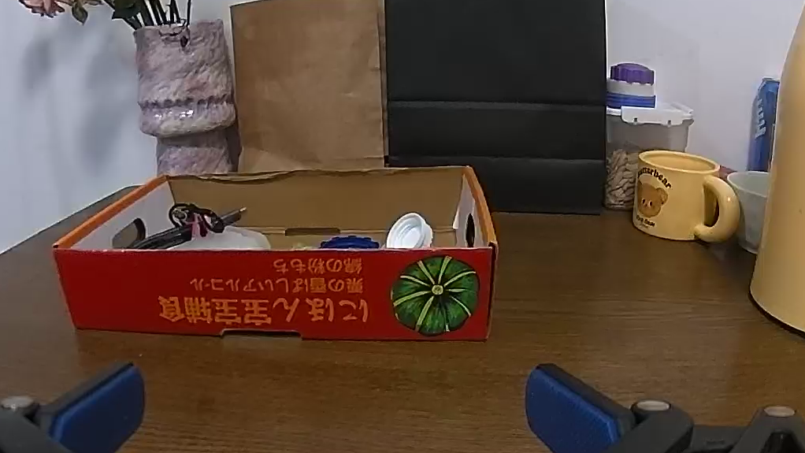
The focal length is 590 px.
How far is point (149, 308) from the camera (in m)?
0.42
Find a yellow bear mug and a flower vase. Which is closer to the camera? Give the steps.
Yellow bear mug: pixel (674, 181), depth ~ 53.0 cm
Flower vase: pixel (184, 64), depth ~ 71.1 cm
Depths: 53.0 < 71.1
Closer: yellow bear mug
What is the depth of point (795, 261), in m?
0.34
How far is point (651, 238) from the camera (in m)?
0.56
